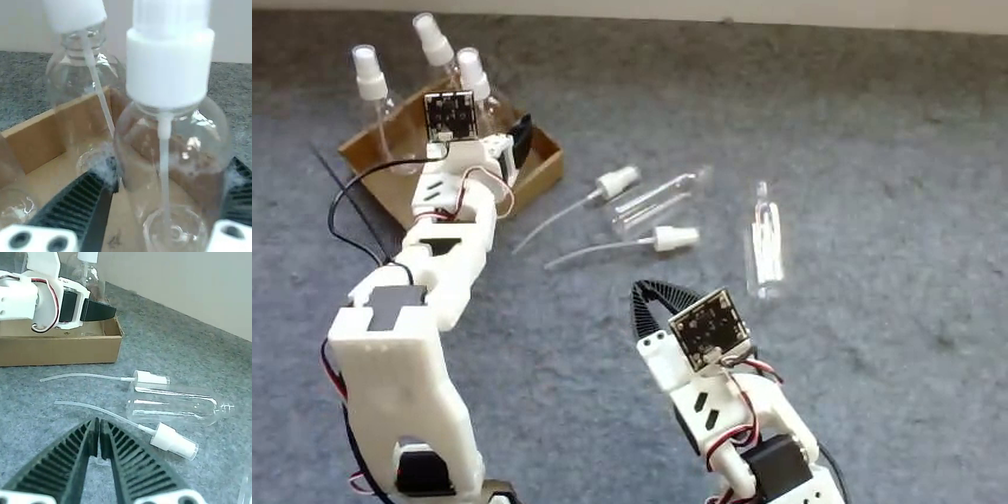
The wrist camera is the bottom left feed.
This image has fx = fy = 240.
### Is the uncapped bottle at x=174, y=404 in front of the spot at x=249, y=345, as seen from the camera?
Yes.

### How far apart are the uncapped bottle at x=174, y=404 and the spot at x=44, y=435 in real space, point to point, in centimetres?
About 14.5cm.

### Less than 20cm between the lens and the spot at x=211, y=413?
No.

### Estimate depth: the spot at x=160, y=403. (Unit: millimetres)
The spot at x=160, y=403 sits about 273mm away.

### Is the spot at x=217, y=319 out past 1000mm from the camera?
No.

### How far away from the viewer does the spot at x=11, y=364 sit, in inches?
Depth: 10.4in.

